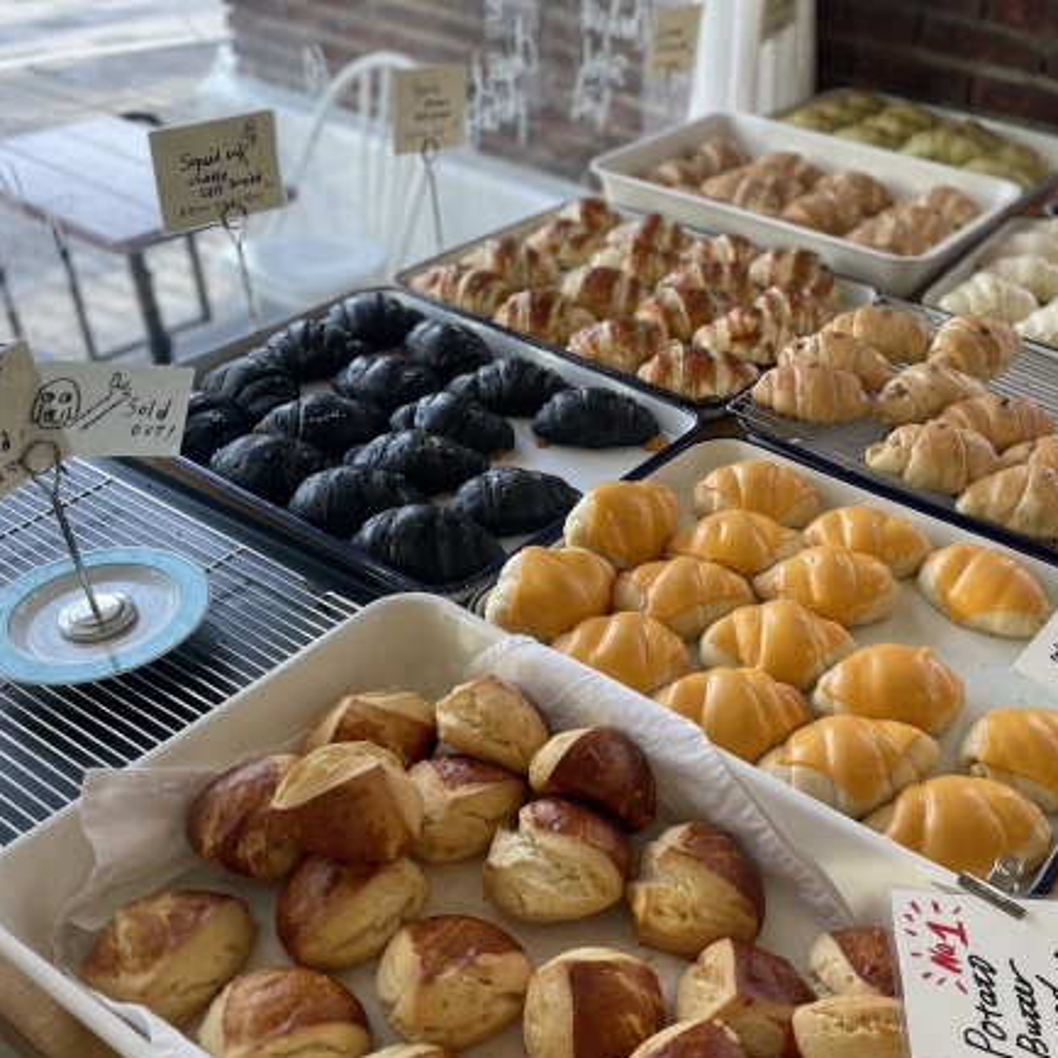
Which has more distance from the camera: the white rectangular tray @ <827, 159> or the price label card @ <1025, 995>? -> the white rectangular tray
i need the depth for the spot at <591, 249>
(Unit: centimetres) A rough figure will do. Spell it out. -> one hundred thirty-five centimetres
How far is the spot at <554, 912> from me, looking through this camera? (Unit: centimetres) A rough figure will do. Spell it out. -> seventy-three centimetres
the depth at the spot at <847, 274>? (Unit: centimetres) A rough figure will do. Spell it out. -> one hundred thirty-four centimetres
